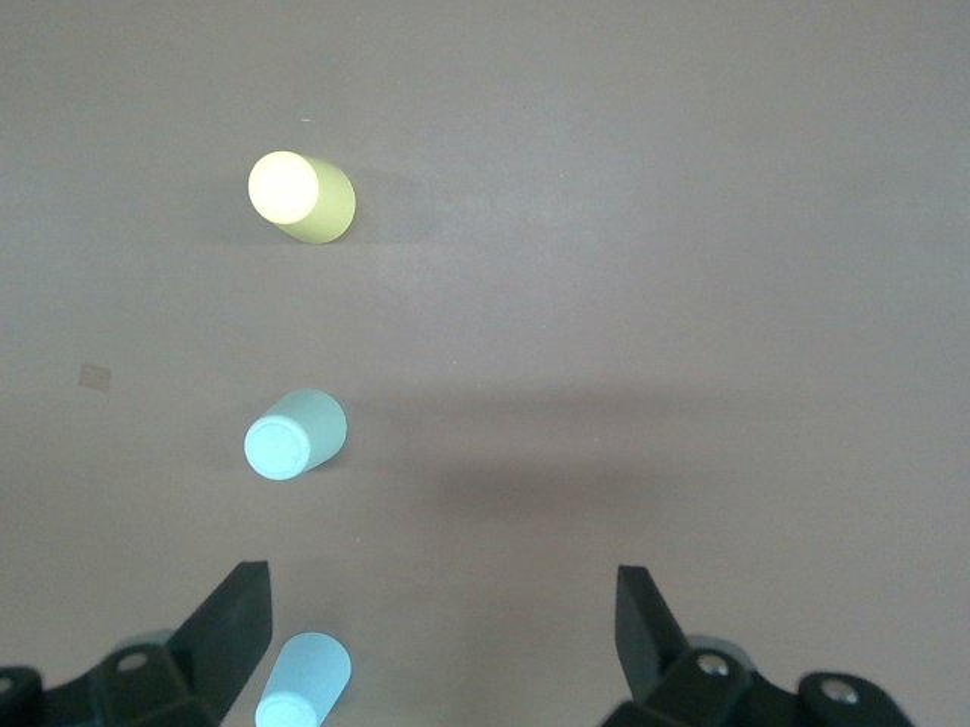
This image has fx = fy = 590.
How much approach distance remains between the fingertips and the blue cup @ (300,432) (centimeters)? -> ~32.3 cm
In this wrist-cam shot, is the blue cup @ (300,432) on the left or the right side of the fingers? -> left
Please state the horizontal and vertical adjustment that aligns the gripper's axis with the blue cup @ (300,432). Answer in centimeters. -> left 14.2 cm, then down 3.3 cm
